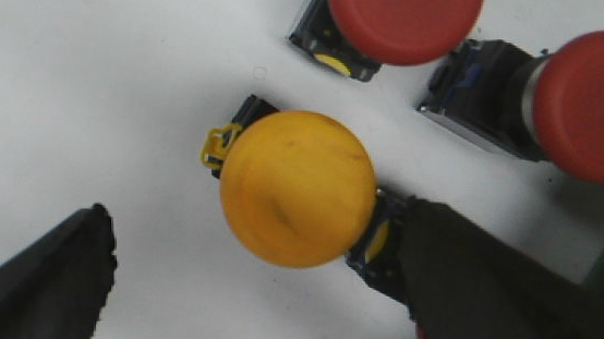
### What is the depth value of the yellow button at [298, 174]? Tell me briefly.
Somewhere near 0.129 m.

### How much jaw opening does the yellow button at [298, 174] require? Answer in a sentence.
I'd put it at 0.038 m.

